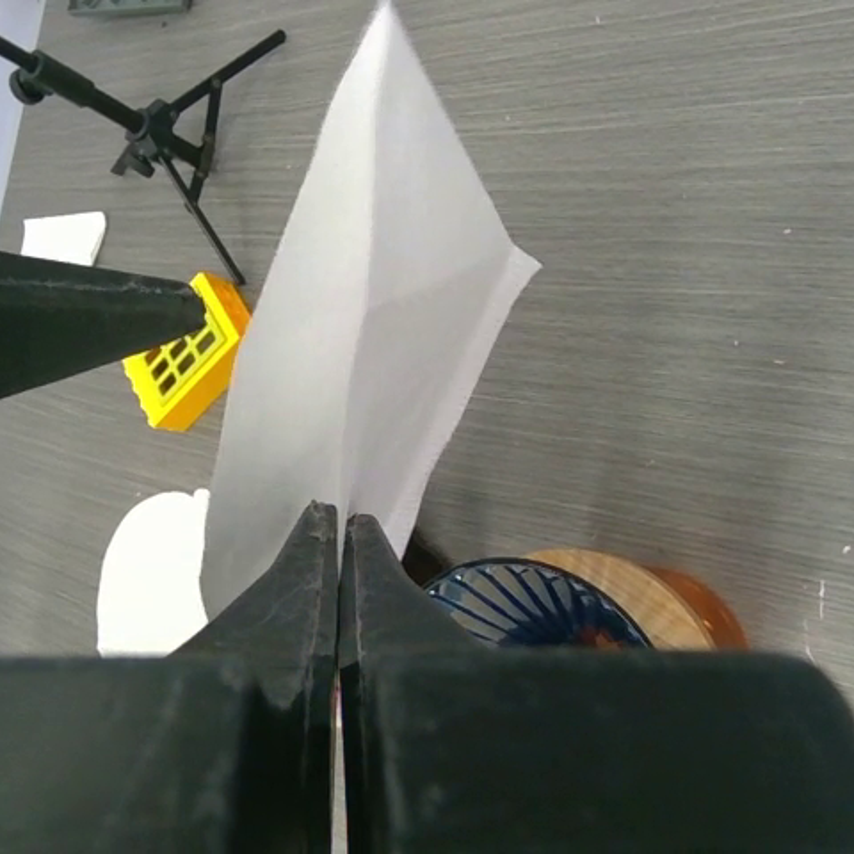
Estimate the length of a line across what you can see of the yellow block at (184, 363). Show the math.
True size ≈ 10.5 cm
Edges: (144, 410), (239, 299)
Size in pixels = √((239 − 144)² + (410 − 299)²) = 146 px
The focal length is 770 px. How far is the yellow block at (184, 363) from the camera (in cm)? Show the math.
Depth = focal length × true size ÷ size in pixels = 770 × 10.5 ÷ 146 = 55.4 cm
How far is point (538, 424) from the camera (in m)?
0.43
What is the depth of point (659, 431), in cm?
39.3
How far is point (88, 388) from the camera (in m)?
0.64
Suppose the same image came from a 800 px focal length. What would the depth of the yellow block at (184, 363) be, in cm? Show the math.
Depth = focal length × true size ÷ size in pixels = 800 × 10.5 ÷ 146 = 57.5 cm
